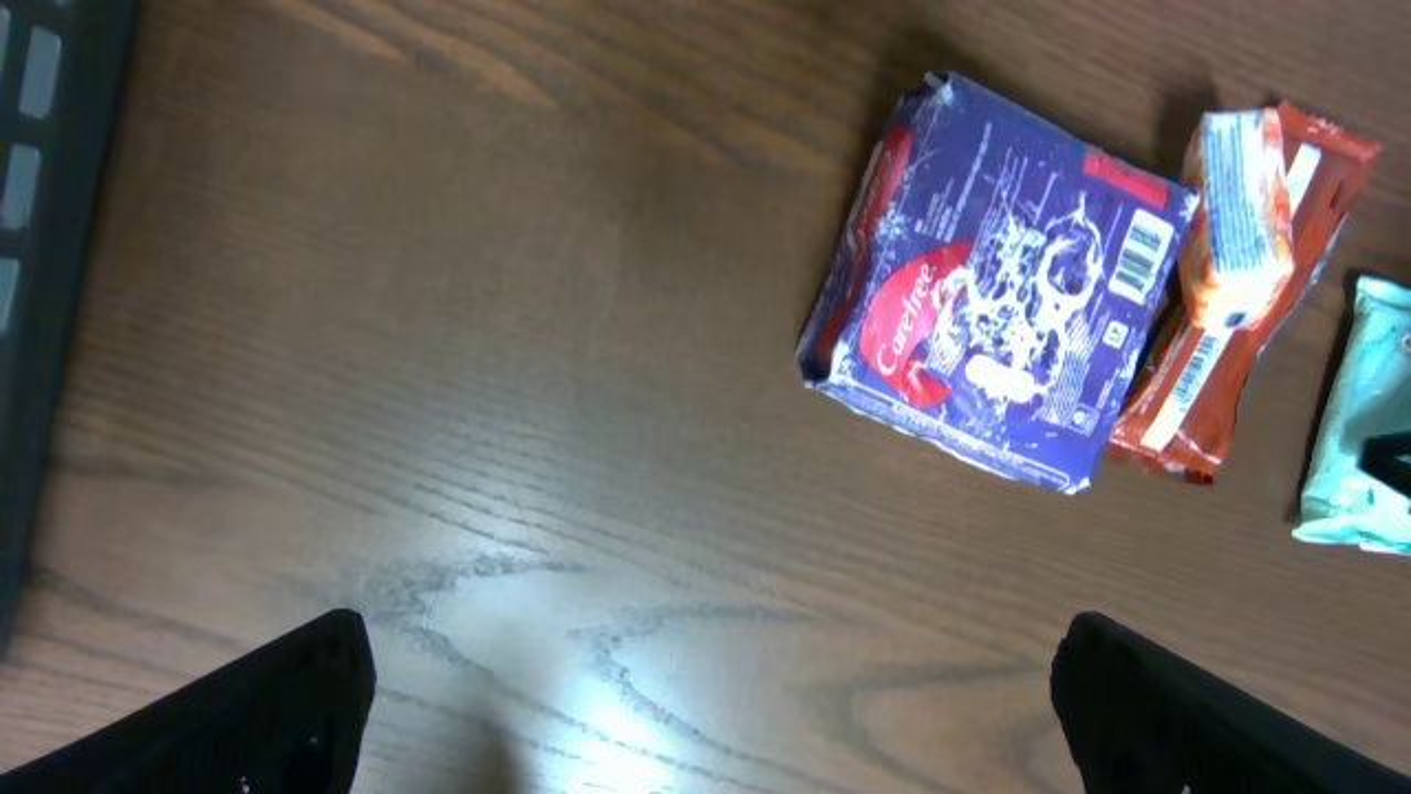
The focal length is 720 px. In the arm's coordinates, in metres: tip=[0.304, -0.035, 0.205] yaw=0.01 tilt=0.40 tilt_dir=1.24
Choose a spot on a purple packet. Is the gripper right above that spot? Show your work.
Purple packet: at (973, 340)
Going straight down, the gripper lands at: (639, 437)
Gap right in the picture: about 0.117 m
Gap up in the picture: about 0.042 m
Picture right, in the arm's axes = (cos(yaw), sin(yaw)) = (cos(0.01), sin(0.01)) = (1.000, 0.010)
Picture up, in the arm's axes = (-sin(yaw), cos(yaw)) = (-0.010, 1.000)
Move = gap right * picture right + gap up * picture up = 0.117 * (1.000, 0.010) + 0.042 * (-0.010, 1.000) = (0.117, 0.043) m
New position = tip + move = (0.304, -0.035) + (0.117, 0.043) = (0.421, 0.008) m
Length of the move = sqrt(0.117^2 + 0.043^2) = 0.125 m
Lined up (within 0.02 m)? 0.125 >= 0.02, so no
